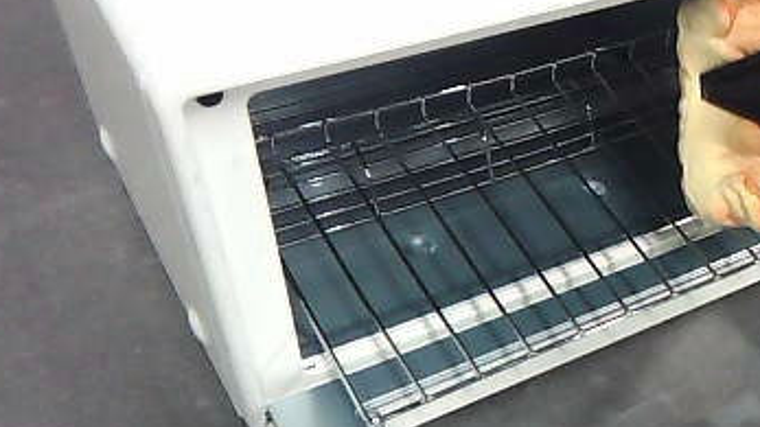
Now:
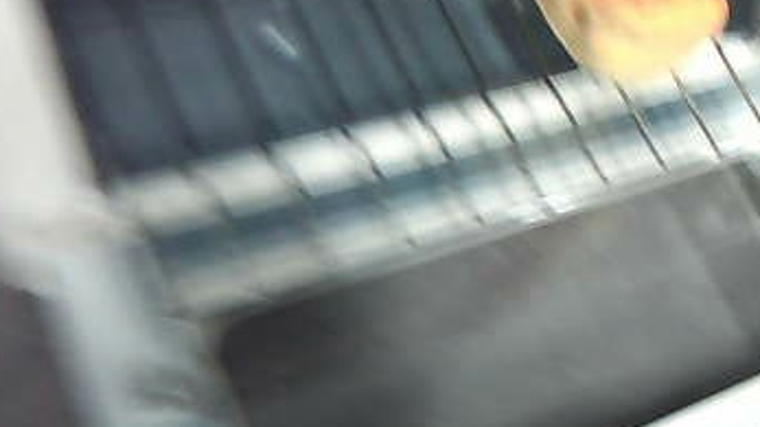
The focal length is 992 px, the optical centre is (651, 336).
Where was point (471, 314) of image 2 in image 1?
[586, 423]
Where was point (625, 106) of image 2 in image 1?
[683, 241]
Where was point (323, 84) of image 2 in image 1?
[454, 264]
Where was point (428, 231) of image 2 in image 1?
[544, 364]
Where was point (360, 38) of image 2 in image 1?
[477, 229]
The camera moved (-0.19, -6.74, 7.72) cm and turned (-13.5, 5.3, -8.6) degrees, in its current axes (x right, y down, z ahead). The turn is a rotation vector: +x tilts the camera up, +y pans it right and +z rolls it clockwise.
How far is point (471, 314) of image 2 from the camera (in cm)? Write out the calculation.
In image 1: (586, 423)
Lens distortion: small
With the camera's turn undone = (586, 423) rotated by (13.5, -5.3, 8.6) degrees = (497, 170)
Parallax in y = 170 - 314 = -144 px
Pixels from centre = 170 - 336 = -166 px
Depth = (focal length * move down - pixels from centre * move ahead) / parallax = (992 * (-6.74) - (-166) * 7.72) / (-144) = (-6686.08 - (-1281.52)) / (-144) = -5404.56 / (-144) = 37.5 cm
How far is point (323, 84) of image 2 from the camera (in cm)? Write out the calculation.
In image 1: (454, 264)
Lens distortion: small
With the camera's turn undone = (454, 264) rotated by (13.5, -5.3, 8.6) degrees = (376, -22)
Parallax in y = -22 - 84 = -106 px
Pixels from centre = -22 - 336 = -358 px
Depth = (focal length * move down - pixels from centre * move ahead) / parallax = (992 * (-6.74) - (-358) * 7.72) / (-106) = (-6686.08 - (-2763.76)) / (-106) = -3922.32 / (-106) = 37.0 cm
